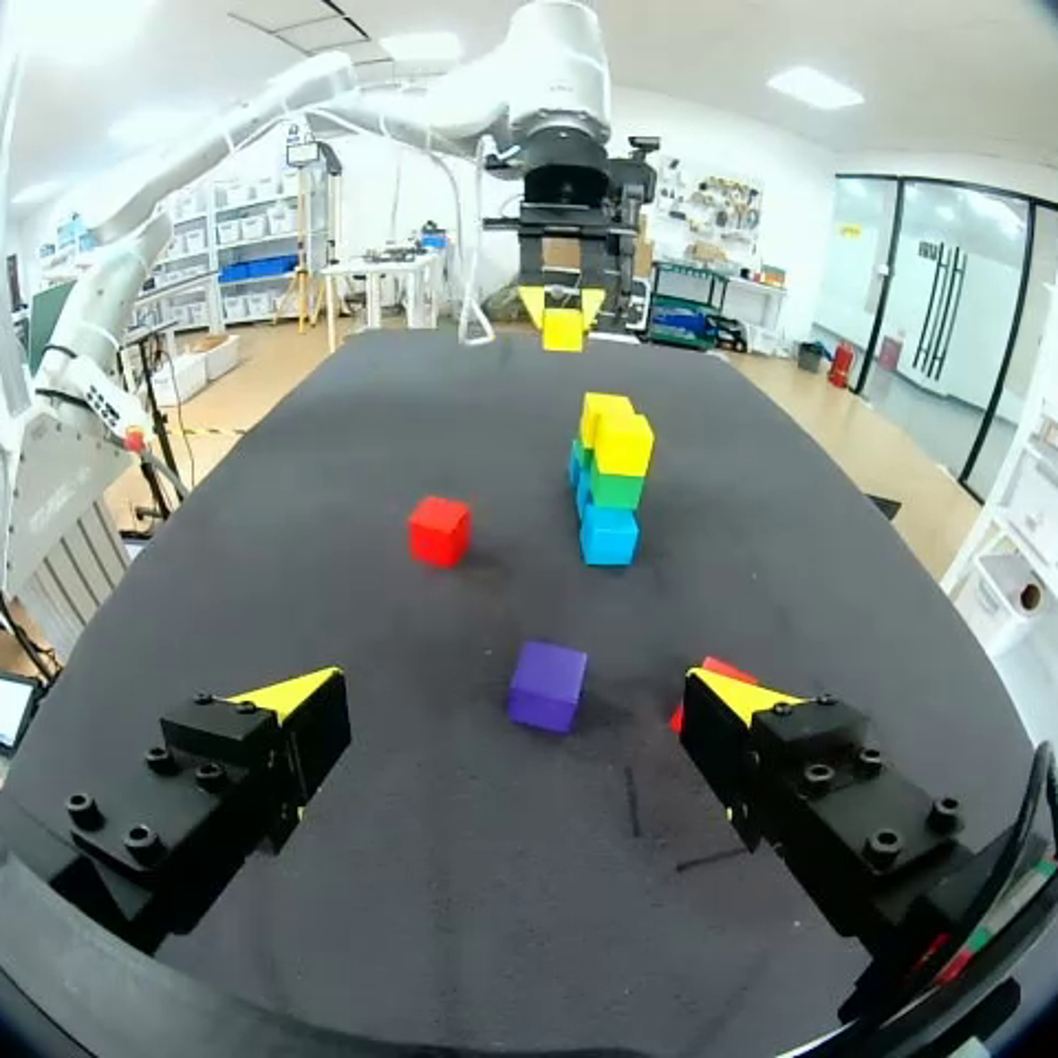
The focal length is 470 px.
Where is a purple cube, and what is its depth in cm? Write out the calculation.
Location: (545, 693)
Endpoints: (514, 678), (581, 695)
Span in the image = sqrt((581 - 514)^2 + (695 - 678)^2) = 69 px
Actual span: about 2.9 cm
Depth = focal length * actual span / span in the image = 470 * 2.9 / 69 = 19.8 cm
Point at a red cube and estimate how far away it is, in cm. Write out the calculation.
Location: (441, 519)
Endpoints: (432, 562), (445, 499)
Span in the image = sqrt((445 - 432)^2 + (562 - 499)^2) = 64 px
Actual span: about 4.0 cm
Depth = focal length * actual span / span in the image = 470 * 4.0 / 64 = 29.4 cm
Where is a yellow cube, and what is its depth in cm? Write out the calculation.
Location: (622, 435)
Endpoints: (624, 415), (624, 474)
Span in the image = 474 - 415 = 59 px
Actual span: about 3.7 cm
Depth = focal length * actual span / span in the image = 470 * 3.7 / 59 = 29.5 cm
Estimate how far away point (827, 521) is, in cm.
35.9
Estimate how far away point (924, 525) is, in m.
1.885
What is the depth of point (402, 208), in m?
3.680
